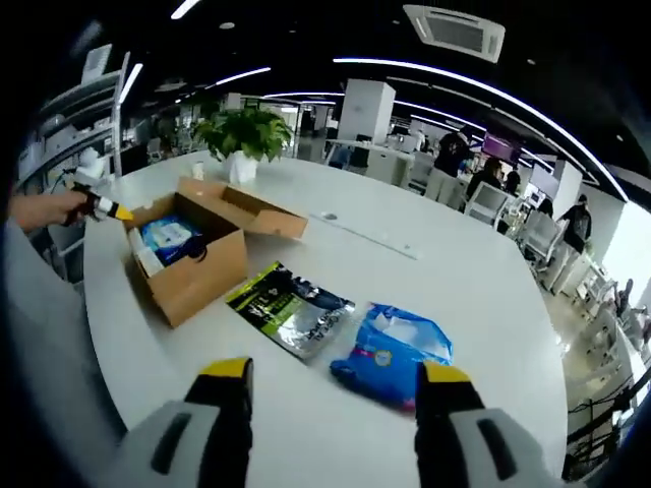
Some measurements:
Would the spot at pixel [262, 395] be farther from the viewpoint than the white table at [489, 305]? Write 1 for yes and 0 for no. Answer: 0
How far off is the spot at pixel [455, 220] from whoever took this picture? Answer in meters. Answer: The camera is 0.753 m from the spot at pixel [455, 220].
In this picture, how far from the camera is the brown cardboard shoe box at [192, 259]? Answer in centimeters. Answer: It's about 22.1 cm away.
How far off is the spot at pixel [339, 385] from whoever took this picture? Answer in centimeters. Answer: It's about 21.1 cm away.
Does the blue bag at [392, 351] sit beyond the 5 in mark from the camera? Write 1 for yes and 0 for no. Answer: 1
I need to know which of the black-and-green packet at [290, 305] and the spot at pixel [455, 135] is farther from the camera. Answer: Farther: the spot at pixel [455, 135]
